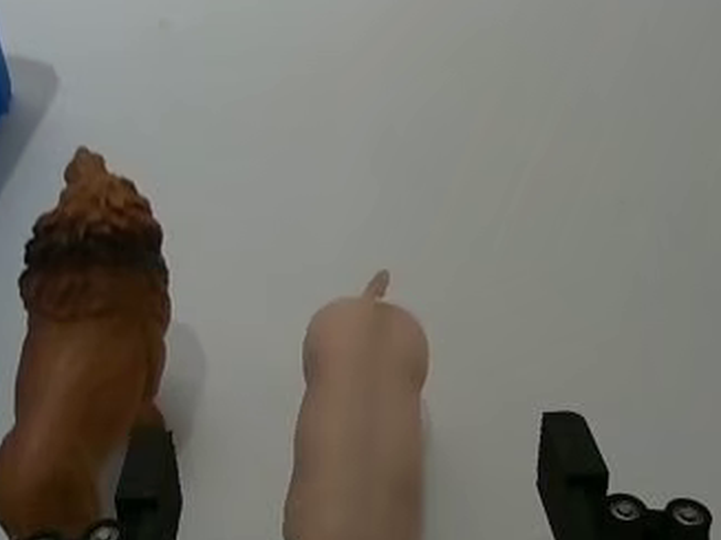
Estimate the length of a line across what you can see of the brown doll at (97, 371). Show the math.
Actual size ≈ 3.2 cm
Edge pixels: (21, 358), (158, 383)
Size in the image = √((158 − 21)² + (383 − 358)²) = 139 px
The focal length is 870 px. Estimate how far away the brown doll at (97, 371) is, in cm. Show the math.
Depth = focal length × actual size / size in the image = 870 × 3.2 / 139 = 20.0 cm
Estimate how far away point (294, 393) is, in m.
0.243
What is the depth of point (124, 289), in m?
0.196
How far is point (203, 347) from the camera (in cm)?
25.2
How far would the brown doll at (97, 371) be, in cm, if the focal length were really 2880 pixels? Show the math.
Depth = focal length × actual size / size in the image = 2880 × 3.2 / 139 = 66.3 cm
